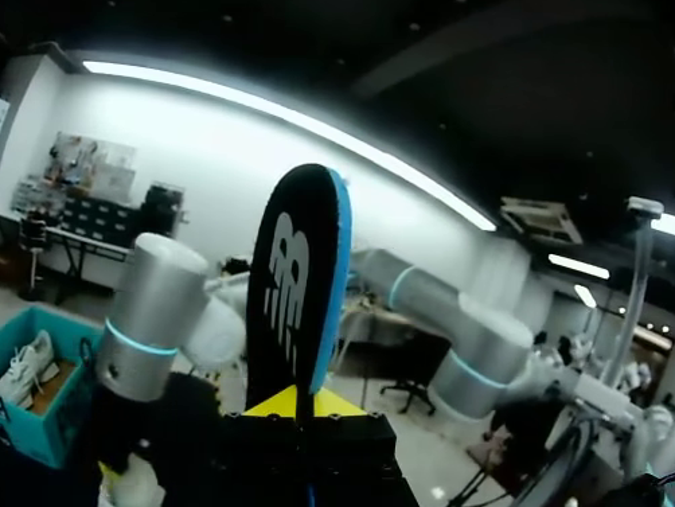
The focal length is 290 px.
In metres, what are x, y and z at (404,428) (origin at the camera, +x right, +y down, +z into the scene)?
(0.647, 1.566, 2.187)

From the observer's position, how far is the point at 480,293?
458.3 cm

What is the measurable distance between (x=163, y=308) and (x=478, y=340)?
405 millimetres

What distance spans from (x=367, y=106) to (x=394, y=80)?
32.42 inches

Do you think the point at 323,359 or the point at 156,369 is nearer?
the point at 323,359

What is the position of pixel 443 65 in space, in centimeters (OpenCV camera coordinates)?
(104.5, -181.0, 214.9)

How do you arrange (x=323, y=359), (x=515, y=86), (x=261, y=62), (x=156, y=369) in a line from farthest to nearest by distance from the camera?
(x=261, y=62) → (x=515, y=86) → (x=156, y=369) → (x=323, y=359)

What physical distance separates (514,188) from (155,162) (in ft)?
14.702

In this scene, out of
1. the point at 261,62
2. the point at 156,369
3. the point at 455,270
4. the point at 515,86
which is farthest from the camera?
the point at 455,270

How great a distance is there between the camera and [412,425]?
7.429 feet

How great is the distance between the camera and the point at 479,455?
838 millimetres

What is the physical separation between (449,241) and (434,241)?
1.138 ft

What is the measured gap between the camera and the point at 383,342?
394.5 cm

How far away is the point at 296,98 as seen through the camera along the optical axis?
266.9 centimetres

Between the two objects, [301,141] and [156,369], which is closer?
[156,369]

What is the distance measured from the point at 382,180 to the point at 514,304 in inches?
137.60

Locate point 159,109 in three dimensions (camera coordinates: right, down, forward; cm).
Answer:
(-187.3, -163.8, 236.5)

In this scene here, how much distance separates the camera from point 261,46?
2421 mm

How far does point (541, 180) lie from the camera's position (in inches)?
117.37

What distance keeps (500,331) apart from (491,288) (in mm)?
4834

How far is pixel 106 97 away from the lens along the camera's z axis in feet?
6.726

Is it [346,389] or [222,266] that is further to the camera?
[222,266]

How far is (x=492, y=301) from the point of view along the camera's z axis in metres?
4.382
